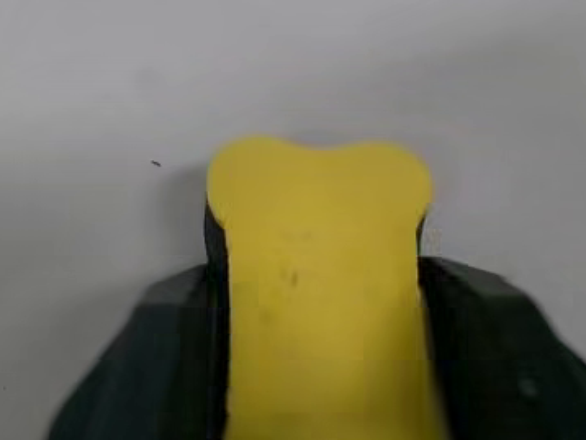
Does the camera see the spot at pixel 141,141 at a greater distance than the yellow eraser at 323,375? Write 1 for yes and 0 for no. 1
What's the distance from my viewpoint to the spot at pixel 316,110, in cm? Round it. Roughly 13 cm from the viewpoint.
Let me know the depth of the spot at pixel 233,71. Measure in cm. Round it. It's 13 cm away.
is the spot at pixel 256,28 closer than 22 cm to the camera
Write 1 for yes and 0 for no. 1
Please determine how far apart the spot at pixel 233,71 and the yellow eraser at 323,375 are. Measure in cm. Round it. Approximately 7 cm.
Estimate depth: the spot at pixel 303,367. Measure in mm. Around 83 mm.
